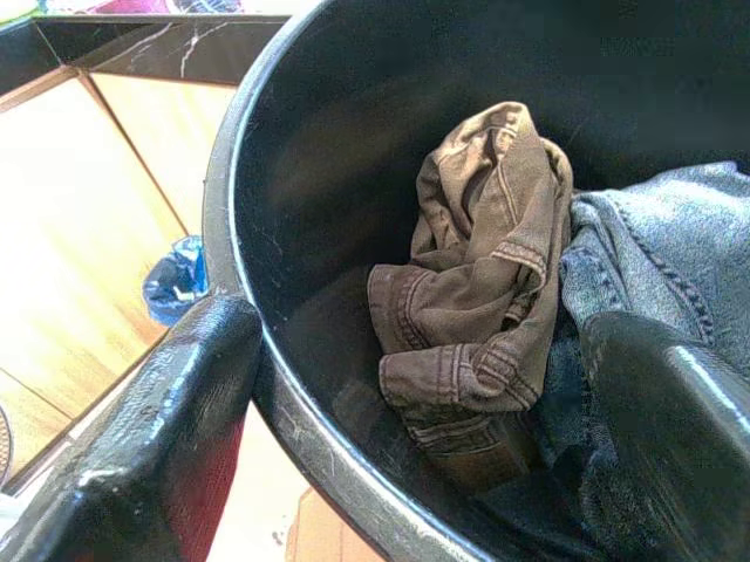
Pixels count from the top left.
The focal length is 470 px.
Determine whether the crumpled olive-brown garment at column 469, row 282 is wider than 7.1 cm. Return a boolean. true
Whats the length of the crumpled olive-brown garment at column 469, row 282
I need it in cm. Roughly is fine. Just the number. 19
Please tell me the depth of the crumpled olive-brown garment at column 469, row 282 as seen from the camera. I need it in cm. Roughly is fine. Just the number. 23
